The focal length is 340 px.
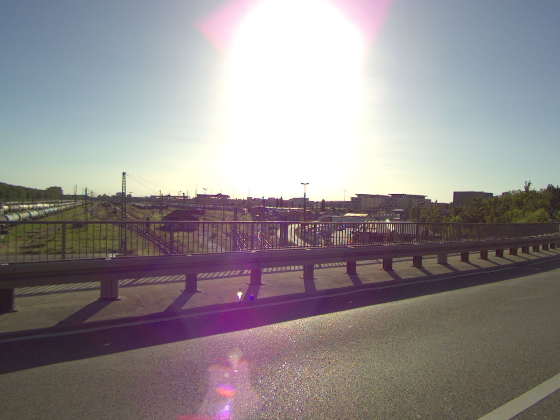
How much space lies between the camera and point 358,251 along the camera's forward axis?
26.6 feet

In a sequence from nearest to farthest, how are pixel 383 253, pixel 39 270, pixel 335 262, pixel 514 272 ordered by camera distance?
pixel 39 270, pixel 383 253, pixel 335 262, pixel 514 272

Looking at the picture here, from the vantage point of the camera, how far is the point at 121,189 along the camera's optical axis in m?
56.5

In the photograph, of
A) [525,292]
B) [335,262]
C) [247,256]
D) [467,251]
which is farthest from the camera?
[467,251]

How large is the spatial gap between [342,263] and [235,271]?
3.09m

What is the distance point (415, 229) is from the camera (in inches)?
581

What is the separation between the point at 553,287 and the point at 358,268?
4.04m

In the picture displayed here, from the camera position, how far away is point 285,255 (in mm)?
6885

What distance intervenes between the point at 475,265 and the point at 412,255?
2.10 m

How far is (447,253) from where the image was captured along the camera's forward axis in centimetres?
1228

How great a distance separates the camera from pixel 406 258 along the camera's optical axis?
10782 millimetres

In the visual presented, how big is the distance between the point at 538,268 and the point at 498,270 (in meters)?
1.75

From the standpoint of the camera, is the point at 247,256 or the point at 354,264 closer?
the point at 247,256

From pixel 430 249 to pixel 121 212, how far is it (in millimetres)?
55979

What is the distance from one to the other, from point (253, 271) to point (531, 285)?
20.8ft

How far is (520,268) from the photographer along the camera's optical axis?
10.5 metres

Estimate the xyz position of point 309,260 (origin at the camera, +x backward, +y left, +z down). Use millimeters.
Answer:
(-7153, -597, 1002)

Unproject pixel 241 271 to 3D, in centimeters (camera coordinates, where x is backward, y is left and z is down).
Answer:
(-754, 85, 130)

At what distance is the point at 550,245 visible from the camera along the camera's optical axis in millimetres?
17179

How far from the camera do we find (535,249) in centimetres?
1509

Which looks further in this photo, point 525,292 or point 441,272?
point 441,272

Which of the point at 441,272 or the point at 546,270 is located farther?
the point at 546,270

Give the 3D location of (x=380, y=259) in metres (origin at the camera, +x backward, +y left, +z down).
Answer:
(-9.08, -2.61, 1.23)
